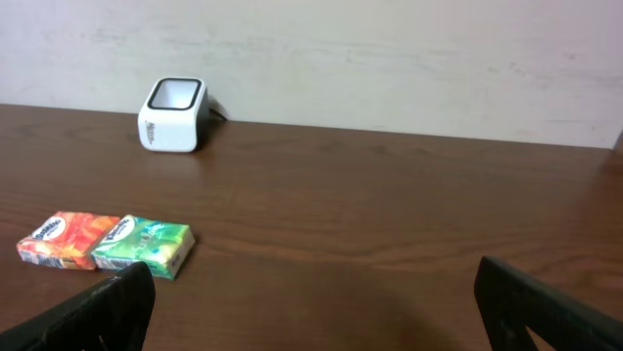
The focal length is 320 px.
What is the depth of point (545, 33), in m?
0.489
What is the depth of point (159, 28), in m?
0.525
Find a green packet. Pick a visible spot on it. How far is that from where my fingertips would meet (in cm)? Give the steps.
Where the fingertips would meet: pixel (308, 290), depth ~ 9.5 cm
Green packet: pixel (152, 242), depth ~ 28.6 cm
Forward = object depth - fingertip depth = 28.6 - 9.5 = 19.1 cm
Right of the fingertips ~ -14.2 cm
Down from the fingertips ~ 2.7 cm
Total distance = sqrt(forward**2 + right**2 + down**2) = sqrt(19.1**2 + (-14.2)**2 + 2.7**2) = 24.0 cm
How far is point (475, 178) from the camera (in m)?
0.465
